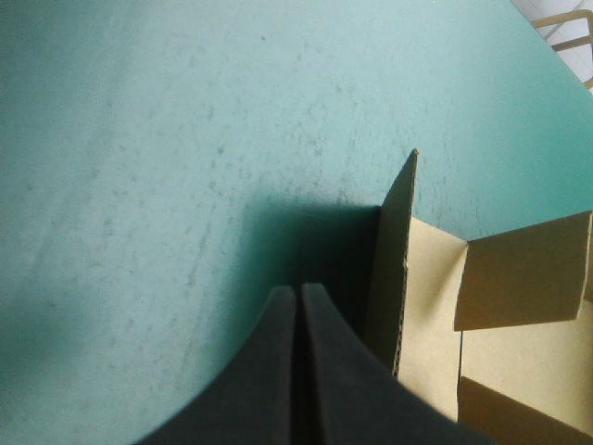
I want to know how far pixel (x=117, y=245) is from the camera.
[1] 34 cm
[2] 22 cm
Answer:
[2]
How far away from the viewer does pixel (x=214, y=411) sit?
[1] 4 cm
[2] 7 cm
Answer:
[2]
Which one is closer up, the bare teal-green cover located at (x=186, y=139) or pixel (x=343, y=268)?
[1] the bare teal-green cover located at (x=186, y=139)
[2] pixel (x=343, y=268)
Answer:
[1]
